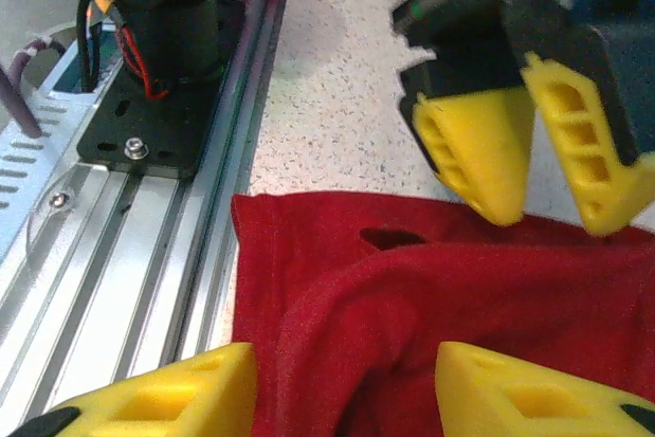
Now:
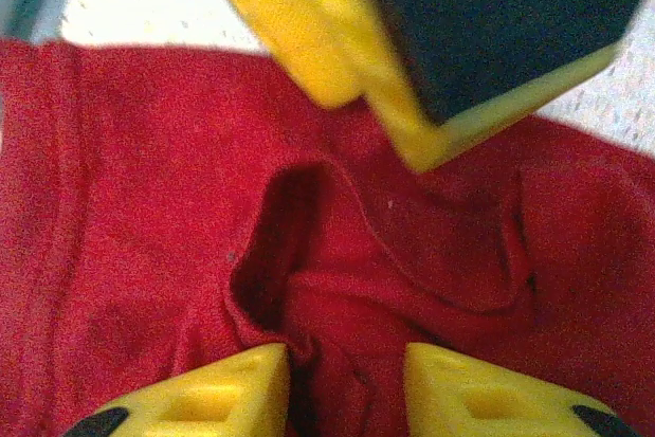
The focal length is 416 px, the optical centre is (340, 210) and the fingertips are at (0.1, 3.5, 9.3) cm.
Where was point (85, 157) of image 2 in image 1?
[285, 252]
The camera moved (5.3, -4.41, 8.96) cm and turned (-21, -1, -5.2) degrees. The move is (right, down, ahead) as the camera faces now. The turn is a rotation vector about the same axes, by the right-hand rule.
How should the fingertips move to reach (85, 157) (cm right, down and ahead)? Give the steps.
Same point in image 1: (285, 252)
Lens distortion: small
Corrected for the turn = (285, 252) rotated by (21, 1, 5.2) degrees = (294, 92)
Disparity in x = 294 - 85 = 209 px
Pixels from centre = 294 - 340 = -46 px
Depth = (focal length × move right - pixels from centre × move ahead) / disparity = (416 × 5.3 - (-46) × 8.96) / 209 = (2204.8 - (-412.16)) / 209 = 2616.96 / 209 = 12.5 cm
Right of the camera = (x - centre x) × depth / focal length = (85 - 340) × 12.5 / 416 = -7.7 cm
Down from the camera = (y - centre y) × depth / focal length = (157 - 210) × 12.5 / 416 = -1.6 cm
Offset = (right, down, depth) - fingertips = (-7.7, -1.6, 12.5) - (0.1, 3.5, 9.3) = (-7.8, -5.1, 3.2) cm
Is that point where the fingertips would close? no
